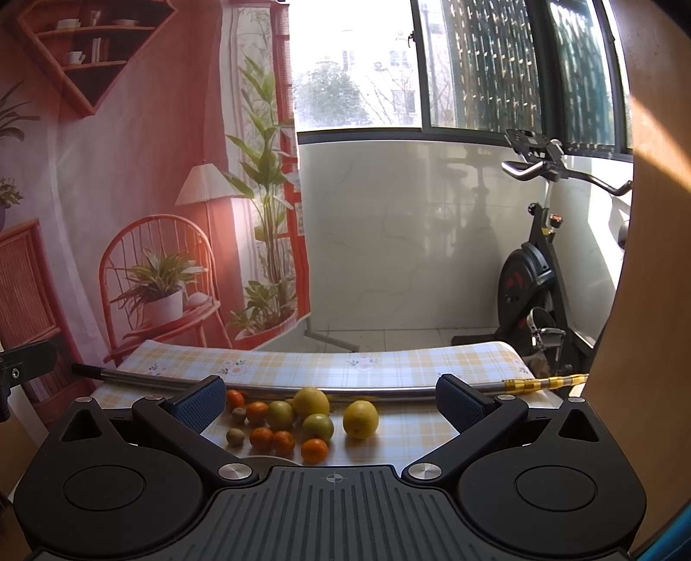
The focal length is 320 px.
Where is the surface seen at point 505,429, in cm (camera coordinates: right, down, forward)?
(4.5, 3.2, 6.9)

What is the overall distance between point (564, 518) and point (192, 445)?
7.9cm

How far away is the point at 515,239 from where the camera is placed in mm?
1432

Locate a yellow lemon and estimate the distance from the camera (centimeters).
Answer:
(310, 402), 48.0 centimeters

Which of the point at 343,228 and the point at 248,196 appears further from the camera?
the point at 343,228

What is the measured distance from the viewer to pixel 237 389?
54.9 centimetres

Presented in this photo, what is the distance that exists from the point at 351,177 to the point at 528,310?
37.93 inches

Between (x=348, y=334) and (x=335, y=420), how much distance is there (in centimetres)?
116.8

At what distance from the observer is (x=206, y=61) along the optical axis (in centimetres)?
78.2

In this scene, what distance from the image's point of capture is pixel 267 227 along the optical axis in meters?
1.196

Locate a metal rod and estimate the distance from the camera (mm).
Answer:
(380, 392), 519 mm

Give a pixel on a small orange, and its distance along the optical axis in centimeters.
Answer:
(235,398), 51.8 centimeters

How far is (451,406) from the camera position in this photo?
0.114m

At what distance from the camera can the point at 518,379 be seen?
0.496 metres

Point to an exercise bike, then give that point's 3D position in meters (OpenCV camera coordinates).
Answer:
(536,276), at (0.778, -0.097, 1.037)

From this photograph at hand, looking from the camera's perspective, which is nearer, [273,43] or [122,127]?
[122,127]

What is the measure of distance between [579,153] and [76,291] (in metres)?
1.988

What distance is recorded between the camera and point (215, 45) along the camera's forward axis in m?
0.781

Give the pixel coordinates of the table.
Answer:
[414, 362]

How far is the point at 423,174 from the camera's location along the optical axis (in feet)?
4.505

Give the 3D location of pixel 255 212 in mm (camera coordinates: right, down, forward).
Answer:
(-271, -329, 1130)

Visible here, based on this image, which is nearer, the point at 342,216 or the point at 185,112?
the point at 185,112
